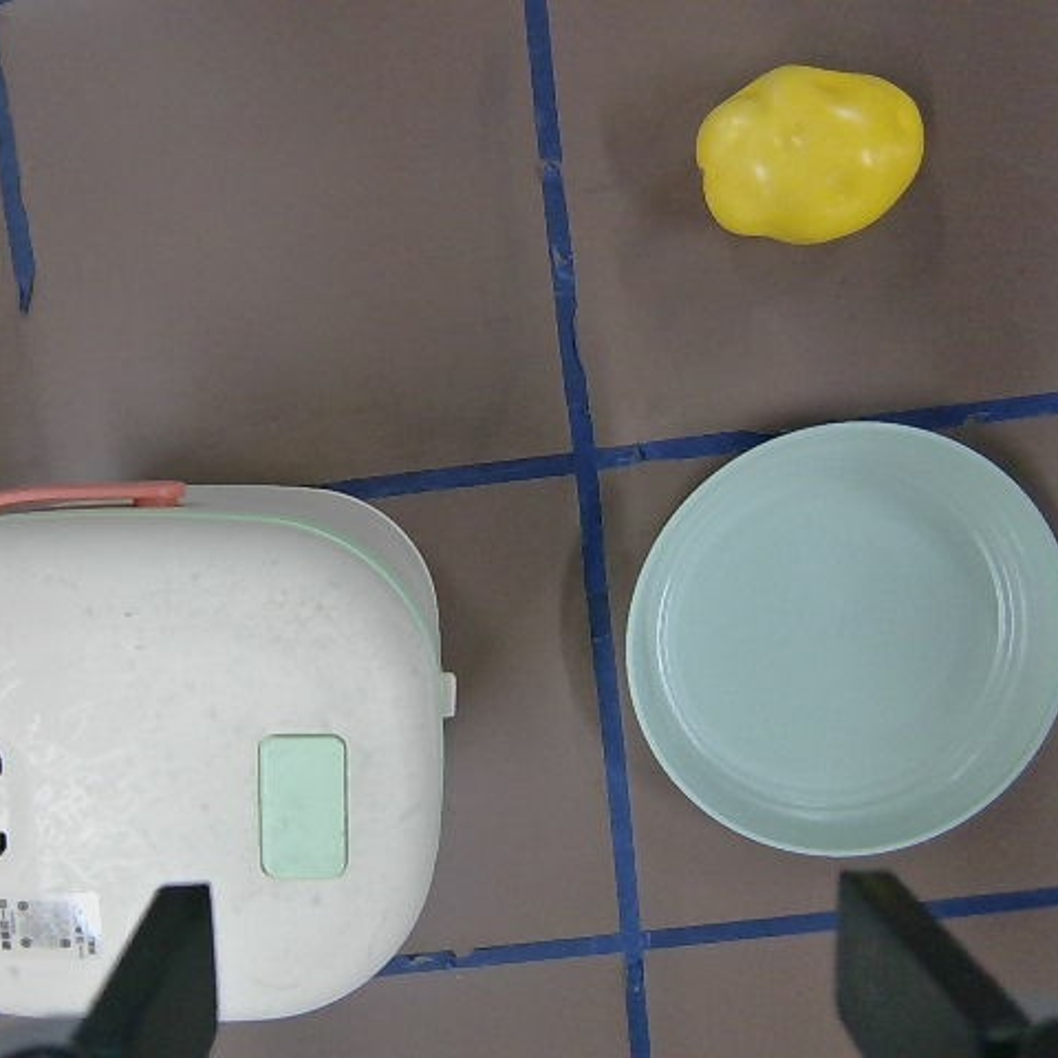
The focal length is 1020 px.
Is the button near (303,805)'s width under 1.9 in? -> yes
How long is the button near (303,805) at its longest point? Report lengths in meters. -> 0.044 m
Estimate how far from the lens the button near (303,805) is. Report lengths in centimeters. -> 30.2 cm
